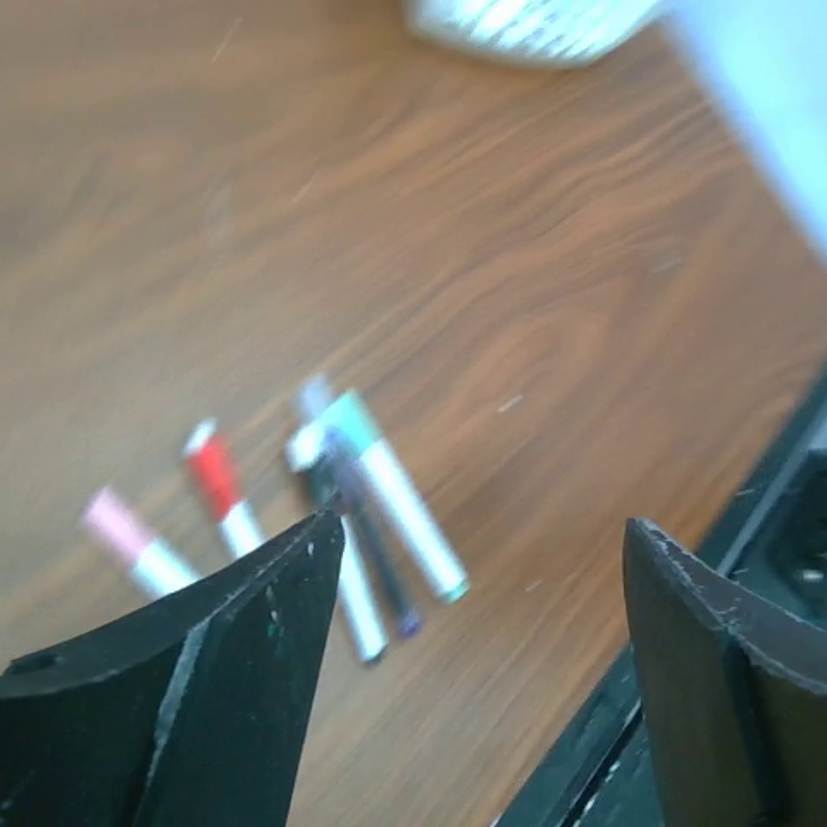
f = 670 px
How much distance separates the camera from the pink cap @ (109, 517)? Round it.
Roughly 0.29 meters from the viewpoint.
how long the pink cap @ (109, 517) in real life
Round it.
I'd guess 0.03 meters.
